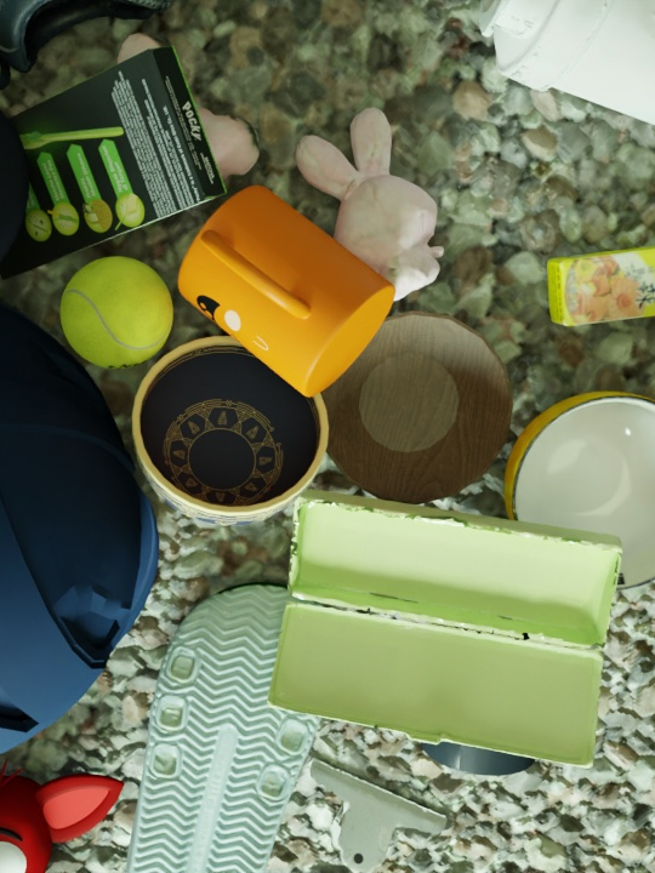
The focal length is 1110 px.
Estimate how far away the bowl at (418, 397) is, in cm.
67.7
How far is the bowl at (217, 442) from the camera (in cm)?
65.8
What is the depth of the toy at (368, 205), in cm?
64.7
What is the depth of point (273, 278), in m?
0.57
